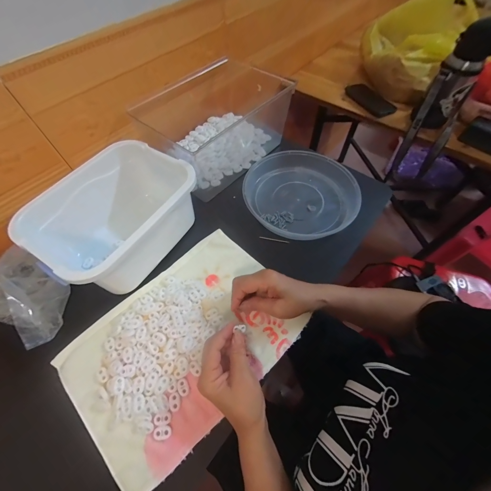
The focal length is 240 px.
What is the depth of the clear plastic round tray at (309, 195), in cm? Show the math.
Edge pixels: (242, 195), (362, 195)
Real size: about 25.3 cm
Size in the image = 362 - 242 = 120 px
Depth = focal length * real size / size in the image = 240 * 25.3 / 120 = 50.6 cm
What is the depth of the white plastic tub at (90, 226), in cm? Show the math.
Edge pixels: (169, 155), (59, 277)
Real size: about 28.8 cm
Size in the image = sqrt((169 - 59)^2 + (277 - 155)^2) = 164 px
Depth = focal length * real size / size in the image = 240 * 28.8 / 164 = 42.1 cm
